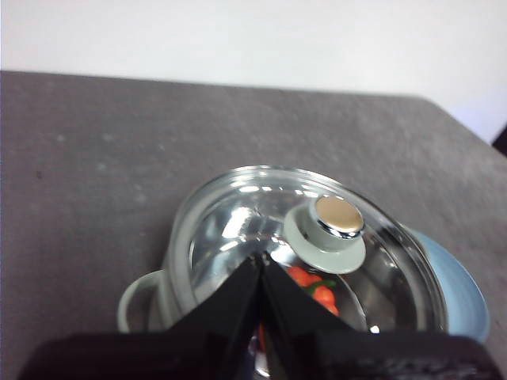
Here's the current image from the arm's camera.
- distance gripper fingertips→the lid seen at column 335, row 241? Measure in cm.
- 14.2 cm
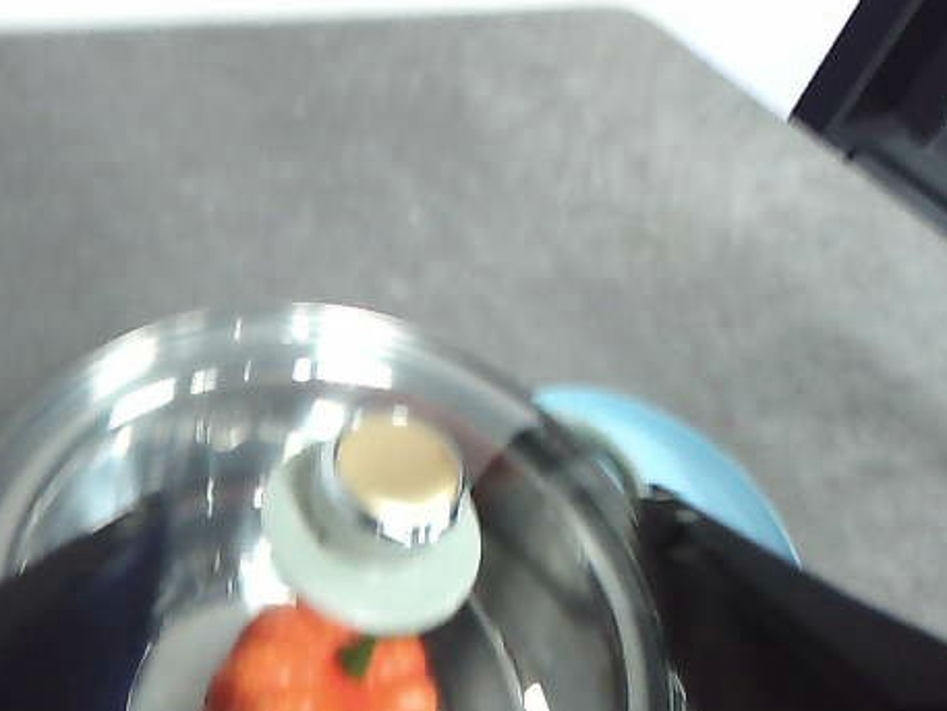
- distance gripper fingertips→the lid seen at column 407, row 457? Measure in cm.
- 14.7 cm
